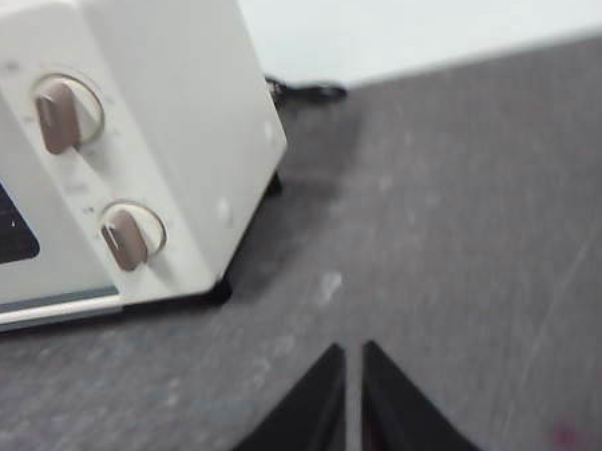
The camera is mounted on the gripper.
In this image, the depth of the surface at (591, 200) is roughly 367 millimetres.
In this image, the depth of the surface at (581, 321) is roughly 288 millimetres.
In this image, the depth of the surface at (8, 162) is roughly 346 millimetres.
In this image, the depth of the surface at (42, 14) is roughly 293 millimetres.
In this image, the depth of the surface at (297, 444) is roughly 82 millimetres.
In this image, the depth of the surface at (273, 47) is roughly 706 millimetres.
